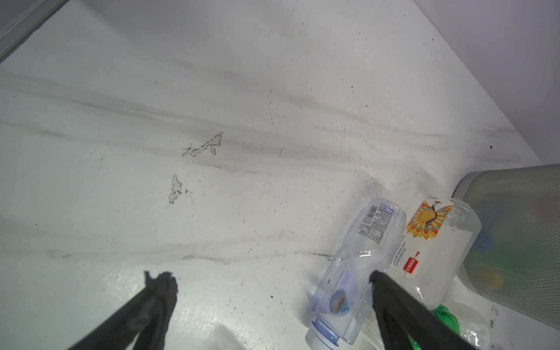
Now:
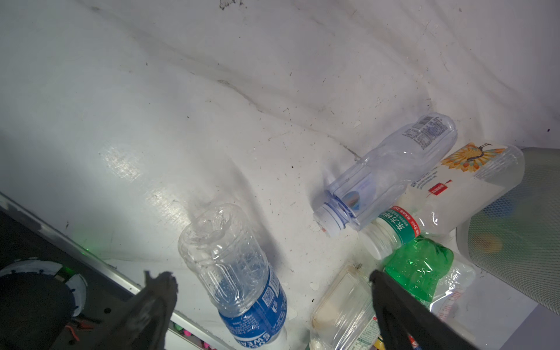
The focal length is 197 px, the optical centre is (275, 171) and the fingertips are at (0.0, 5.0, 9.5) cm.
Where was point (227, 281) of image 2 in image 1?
out of view
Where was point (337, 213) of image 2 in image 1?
[324, 335]
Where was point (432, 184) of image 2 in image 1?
[404, 259]
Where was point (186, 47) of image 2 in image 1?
[148, 246]
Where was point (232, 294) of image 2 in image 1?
out of view
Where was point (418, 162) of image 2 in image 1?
[380, 256]
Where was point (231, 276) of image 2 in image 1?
out of view
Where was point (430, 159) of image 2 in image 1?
[388, 247]
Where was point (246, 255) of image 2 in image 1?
out of view
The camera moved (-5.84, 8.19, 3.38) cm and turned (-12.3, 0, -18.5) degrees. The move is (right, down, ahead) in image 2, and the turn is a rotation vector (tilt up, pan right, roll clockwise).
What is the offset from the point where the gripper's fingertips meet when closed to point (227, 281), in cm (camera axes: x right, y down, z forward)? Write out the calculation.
Same point in image 1: out of view, so can't triangulate
Depth by eye ≈ 16.1 cm
Right of the camera ≈ -4.0 cm
Down from the camera ≈ 8.4 cm
From the fingertips = (right, down, depth) − fingertips = (-4.0, 8.4, 16.1) − (0.0, 5.0, 9.5) = (-4.0, 3.4, 6.6) cm
Would closing now pinch that exact spot? no
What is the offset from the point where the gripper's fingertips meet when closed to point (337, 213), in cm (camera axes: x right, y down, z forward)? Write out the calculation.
Same point in image 1: (324, 335)
Lens distortion: small, but non-square pixels can throw off triangulation
Depth by eye ≈ 20.6 cm
Right of the camera ≈ 6.4 cm
Down from the camera ≈ 4.1 cm
From the fingertips = (right, down, depth) − fingertips = (6.4, 4.1, 20.6) − (0.0, 5.0, 9.5) = (6.4, -0.9, 11.1) cm
Would closing now pinch that exact spot? no
